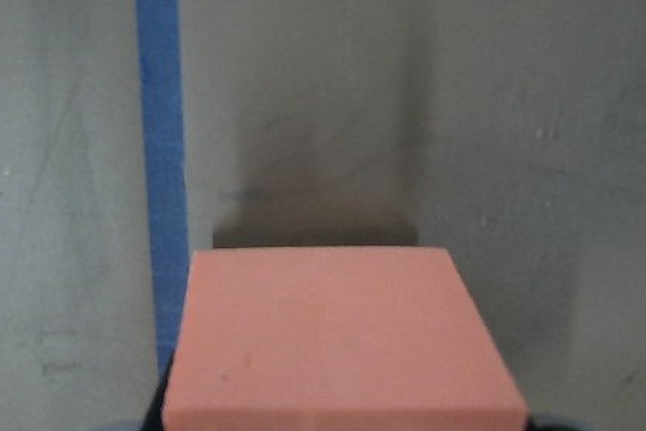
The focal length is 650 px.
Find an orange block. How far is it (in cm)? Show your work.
Pixel: (329, 361)
Edges: (173, 363), (502, 363)
Size in pixels = 502 − 173 = 329 px
True size ≈ 6.4 cm
Depth = focal length × true size / size in pixels = 650 × 6.4 / 329 = 12.6 cm
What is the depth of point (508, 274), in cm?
17.0
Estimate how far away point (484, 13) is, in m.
0.152
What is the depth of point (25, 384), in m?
0.184
